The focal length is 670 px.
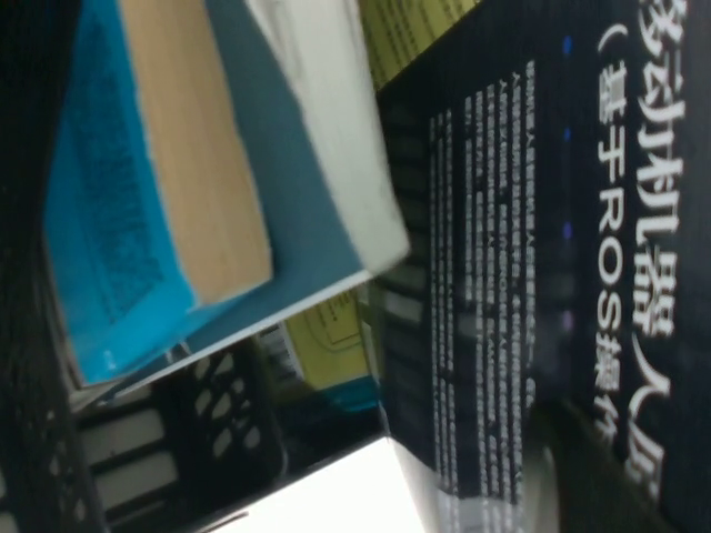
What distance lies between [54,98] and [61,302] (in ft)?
0.24

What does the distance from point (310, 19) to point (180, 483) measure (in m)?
0.30

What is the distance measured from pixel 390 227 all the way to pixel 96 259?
100mm

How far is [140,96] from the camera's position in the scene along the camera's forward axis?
146 millimetres

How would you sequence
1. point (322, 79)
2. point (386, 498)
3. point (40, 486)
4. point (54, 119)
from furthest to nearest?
point (386, 498) → point (40, 486) → point (54, 119) → point (322, 79)

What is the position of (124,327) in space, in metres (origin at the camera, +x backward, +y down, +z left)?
(-0.186, 0.014, 0.063)

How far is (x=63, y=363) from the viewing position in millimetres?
246

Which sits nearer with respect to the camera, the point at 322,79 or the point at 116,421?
the point at 322,79

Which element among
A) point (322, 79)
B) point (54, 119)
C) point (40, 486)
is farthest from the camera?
point (40, 486)

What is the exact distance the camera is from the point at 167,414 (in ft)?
1.25

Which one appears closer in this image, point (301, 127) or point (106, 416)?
point (301, 127)

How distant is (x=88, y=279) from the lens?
20.5 cm

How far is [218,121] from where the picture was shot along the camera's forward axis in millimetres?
152

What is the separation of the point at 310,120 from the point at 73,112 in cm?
8.7

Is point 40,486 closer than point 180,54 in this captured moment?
No

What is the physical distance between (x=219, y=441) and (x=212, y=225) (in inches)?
9.24

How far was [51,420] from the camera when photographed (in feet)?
0.89

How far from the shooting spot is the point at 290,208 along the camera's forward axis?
0.15 m

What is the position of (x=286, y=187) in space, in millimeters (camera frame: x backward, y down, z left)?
(-147, -19, 14)

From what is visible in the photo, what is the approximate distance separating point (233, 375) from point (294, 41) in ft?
0.77

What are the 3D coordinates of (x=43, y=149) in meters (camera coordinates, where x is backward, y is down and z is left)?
(-0.212, -0.040, 0.096)

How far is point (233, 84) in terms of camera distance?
0.499 feet

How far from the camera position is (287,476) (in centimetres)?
32.3
